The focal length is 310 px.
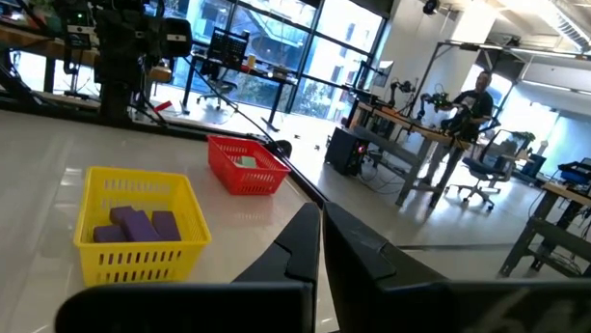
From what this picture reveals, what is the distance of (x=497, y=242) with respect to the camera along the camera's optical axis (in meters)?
3.164

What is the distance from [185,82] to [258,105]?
1.083 m

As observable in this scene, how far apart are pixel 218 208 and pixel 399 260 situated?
435 mm

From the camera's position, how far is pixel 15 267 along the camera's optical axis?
0.275 m

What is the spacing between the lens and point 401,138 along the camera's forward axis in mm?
3824

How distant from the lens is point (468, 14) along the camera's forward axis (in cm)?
450.7

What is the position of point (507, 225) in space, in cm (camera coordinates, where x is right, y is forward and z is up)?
(259.5, 380.0, -72.0)

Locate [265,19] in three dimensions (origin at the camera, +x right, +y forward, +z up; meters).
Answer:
(-0.414, 4.333, 2.026)

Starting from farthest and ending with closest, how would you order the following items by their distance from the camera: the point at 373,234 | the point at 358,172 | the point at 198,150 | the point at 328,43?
the point at 328,43, the point at 358,172, the point at 198,150, the point at 373,234

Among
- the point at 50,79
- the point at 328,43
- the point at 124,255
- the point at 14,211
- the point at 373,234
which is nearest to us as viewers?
the point at 373,234

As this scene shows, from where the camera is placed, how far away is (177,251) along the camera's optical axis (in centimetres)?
29.4

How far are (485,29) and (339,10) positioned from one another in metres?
2.130

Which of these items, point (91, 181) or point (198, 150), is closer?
point (91, 181)

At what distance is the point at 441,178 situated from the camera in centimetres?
354.9

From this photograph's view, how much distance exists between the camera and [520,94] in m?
4.602

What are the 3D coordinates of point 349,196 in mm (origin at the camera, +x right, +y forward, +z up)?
(537, 3135, -297)

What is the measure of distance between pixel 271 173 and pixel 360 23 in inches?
189.86

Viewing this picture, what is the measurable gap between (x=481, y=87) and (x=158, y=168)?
3.730 m

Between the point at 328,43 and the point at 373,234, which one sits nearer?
the point at 373,234

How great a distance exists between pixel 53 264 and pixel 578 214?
3.312 meters

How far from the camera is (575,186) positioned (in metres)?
2.342

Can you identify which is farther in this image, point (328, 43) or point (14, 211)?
point (328, 43)

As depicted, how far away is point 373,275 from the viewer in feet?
0.204
